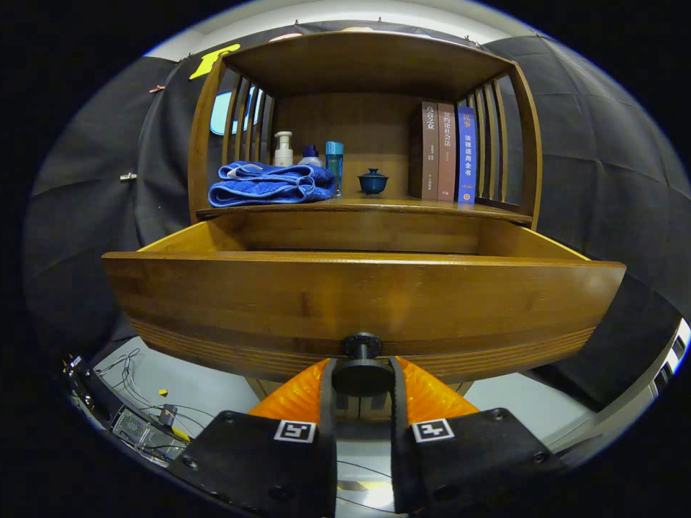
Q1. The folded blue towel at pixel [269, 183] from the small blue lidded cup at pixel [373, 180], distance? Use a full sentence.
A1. The estimated distance from the small blue lidded cup at pixel [373, 180] to the folded blue towel at pixel [269, 183] is 26.5 cm.

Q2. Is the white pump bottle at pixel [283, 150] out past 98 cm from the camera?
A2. no

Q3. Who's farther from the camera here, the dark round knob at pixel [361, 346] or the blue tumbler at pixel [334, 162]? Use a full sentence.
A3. Comparing how far the dark round knob at pixel [361, 346] and the blue tumbler at pixel [334, 162] are from the camera, the farther is the blue tumbler.

